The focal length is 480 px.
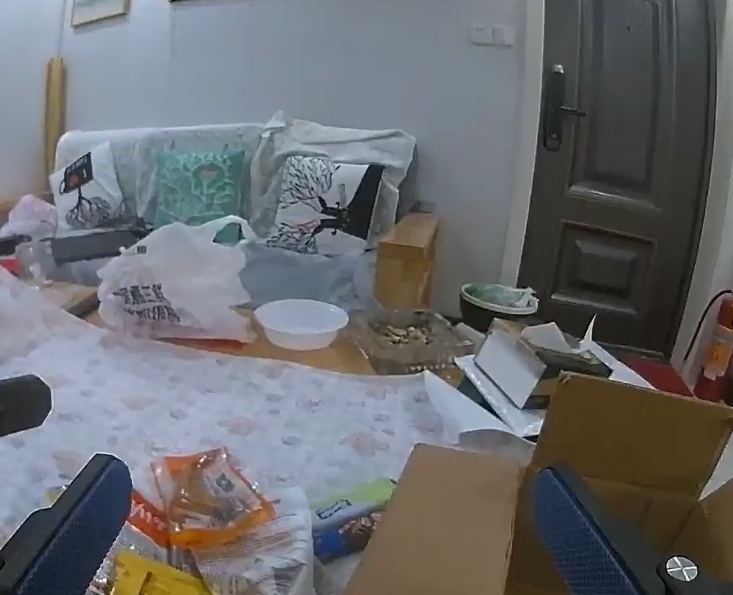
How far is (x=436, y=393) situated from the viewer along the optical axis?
1.757 feet

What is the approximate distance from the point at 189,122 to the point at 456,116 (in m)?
1.154

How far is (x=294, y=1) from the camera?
1.711m

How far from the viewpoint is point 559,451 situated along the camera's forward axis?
0.273 metres

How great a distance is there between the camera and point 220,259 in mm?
661

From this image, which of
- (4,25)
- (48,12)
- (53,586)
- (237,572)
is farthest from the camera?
(48,12)

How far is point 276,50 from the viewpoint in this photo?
5.859 feet

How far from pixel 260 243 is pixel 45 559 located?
172.9 centimetres

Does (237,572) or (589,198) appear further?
(589,198)

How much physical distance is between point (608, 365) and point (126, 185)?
2.011 m

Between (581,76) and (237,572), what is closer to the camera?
(237,572)

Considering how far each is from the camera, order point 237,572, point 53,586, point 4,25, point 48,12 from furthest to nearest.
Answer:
1. point 48,12
2. point 4,25
3. point 237,572
4. point 53,586

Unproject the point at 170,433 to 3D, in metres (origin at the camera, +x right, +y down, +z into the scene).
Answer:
(-0.203, 0.141, 0.452)

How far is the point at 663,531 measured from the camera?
0.834 feet

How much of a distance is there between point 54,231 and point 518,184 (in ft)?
6.439

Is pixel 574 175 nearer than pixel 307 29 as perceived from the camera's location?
No

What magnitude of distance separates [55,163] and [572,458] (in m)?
2.531

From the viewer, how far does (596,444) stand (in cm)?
26.4

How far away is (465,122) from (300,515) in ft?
5.634

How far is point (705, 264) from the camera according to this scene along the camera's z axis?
1.762 meters

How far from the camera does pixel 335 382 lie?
596mm

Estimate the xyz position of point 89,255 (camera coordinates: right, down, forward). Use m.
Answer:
(-0.965, -0.160, 1.470)

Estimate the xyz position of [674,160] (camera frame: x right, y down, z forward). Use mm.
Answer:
(1421, -641, 1790)
